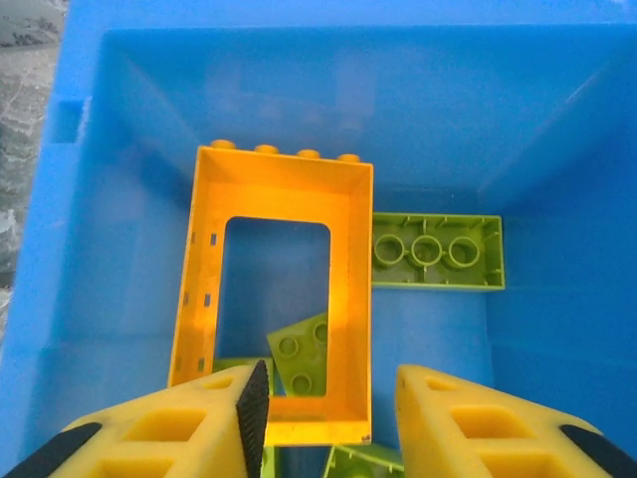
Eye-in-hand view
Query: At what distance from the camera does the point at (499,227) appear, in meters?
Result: About 0.16 m.
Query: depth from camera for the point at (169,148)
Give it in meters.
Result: I'd estimate 0.13 m.
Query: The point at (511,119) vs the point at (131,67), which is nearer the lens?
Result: The point at (131,67), I think.
